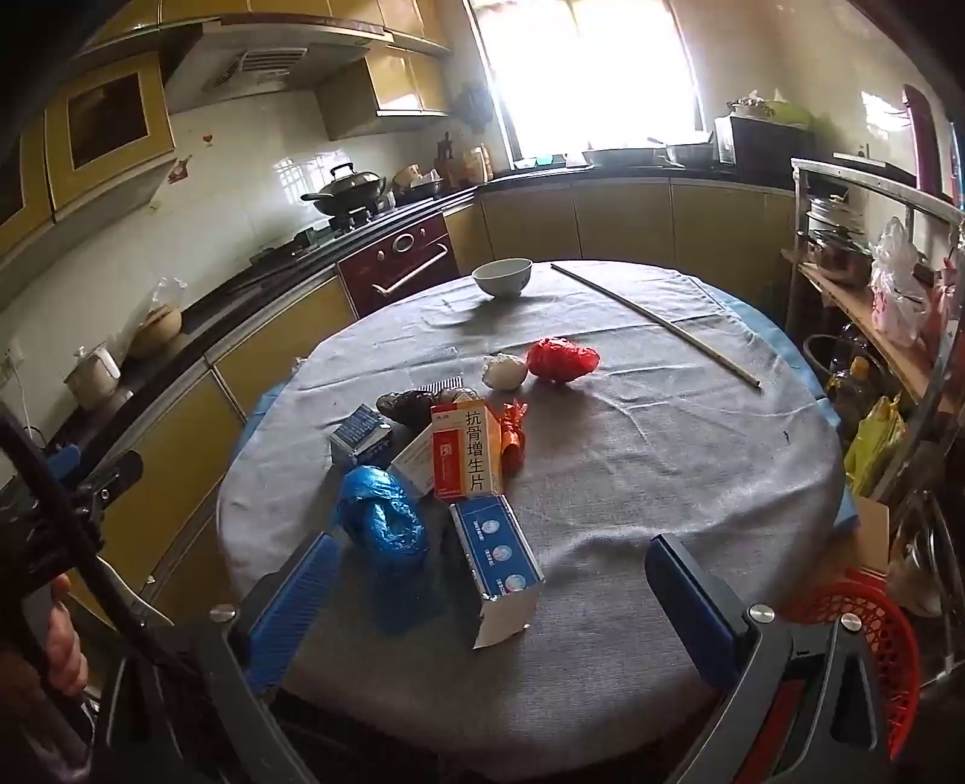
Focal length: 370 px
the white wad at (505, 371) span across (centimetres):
5
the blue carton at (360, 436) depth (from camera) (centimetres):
38
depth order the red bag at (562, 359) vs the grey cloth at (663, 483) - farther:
red bag
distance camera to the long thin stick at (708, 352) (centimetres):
42
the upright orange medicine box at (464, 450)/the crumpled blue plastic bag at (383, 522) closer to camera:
crumpled blue plastic bag
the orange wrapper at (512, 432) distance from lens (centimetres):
35
